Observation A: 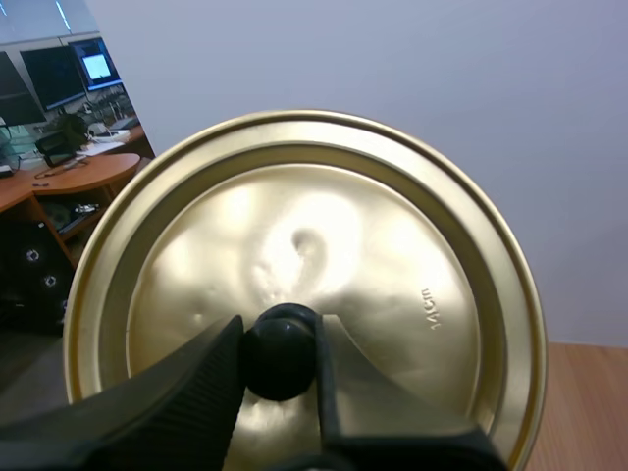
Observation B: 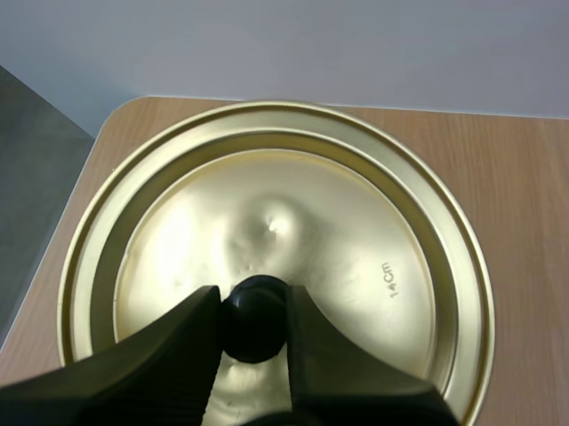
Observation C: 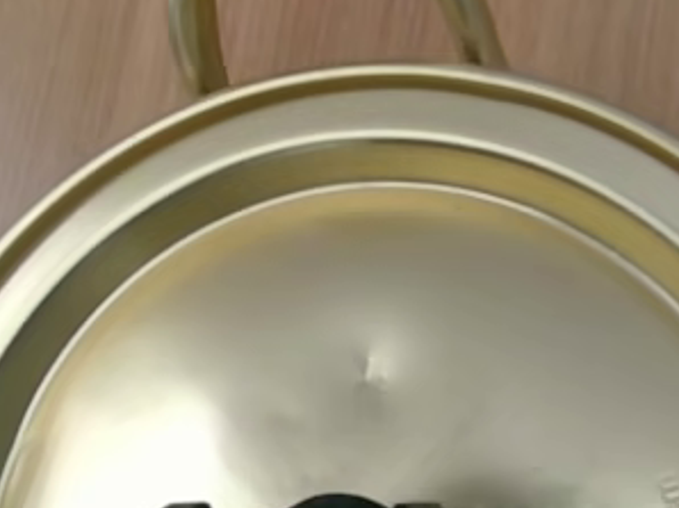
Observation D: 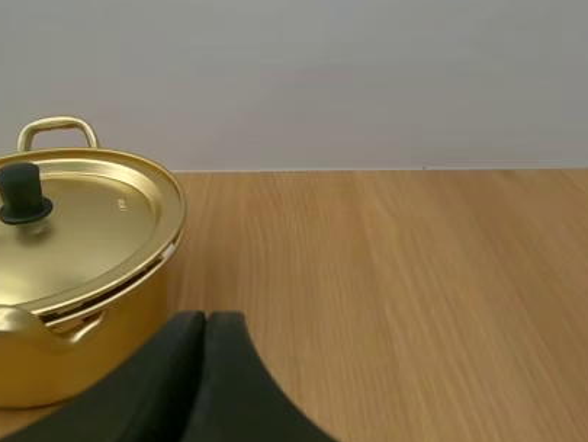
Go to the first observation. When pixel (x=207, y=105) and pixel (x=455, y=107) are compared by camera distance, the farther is pixel (x=207, y=105).
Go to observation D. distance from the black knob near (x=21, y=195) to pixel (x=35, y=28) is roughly 0.213 m
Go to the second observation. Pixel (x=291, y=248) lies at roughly 0.159 m from the camera.
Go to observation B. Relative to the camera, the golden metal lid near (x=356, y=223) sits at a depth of 0.158 m.
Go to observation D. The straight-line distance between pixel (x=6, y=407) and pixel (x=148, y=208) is 0.120 m.
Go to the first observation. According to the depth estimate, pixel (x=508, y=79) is 0.411 m from the camera.
